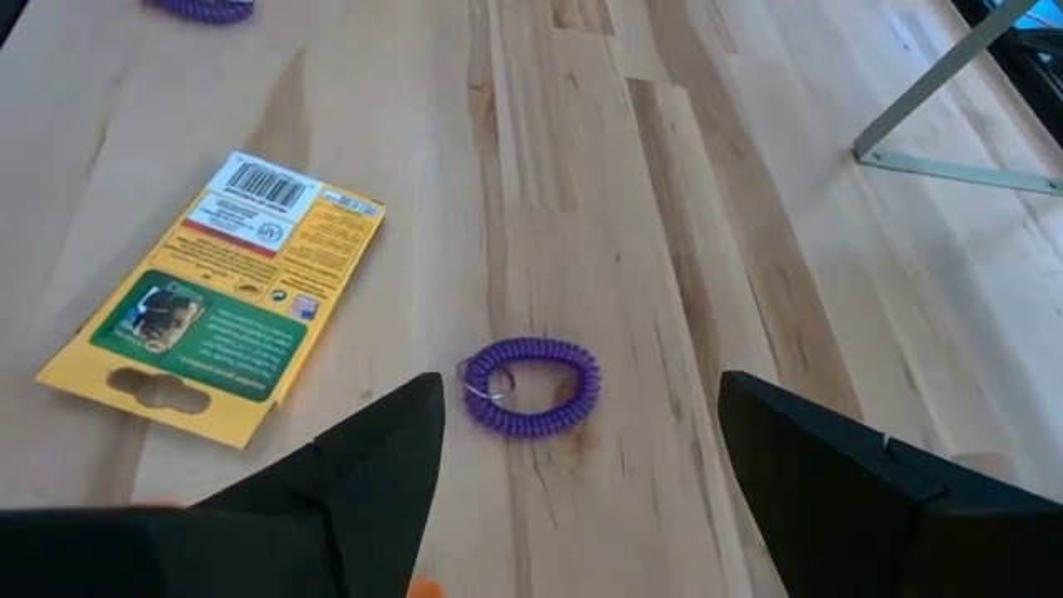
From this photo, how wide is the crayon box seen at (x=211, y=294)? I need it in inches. 3 in
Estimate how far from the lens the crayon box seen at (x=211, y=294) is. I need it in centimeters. 20 cm
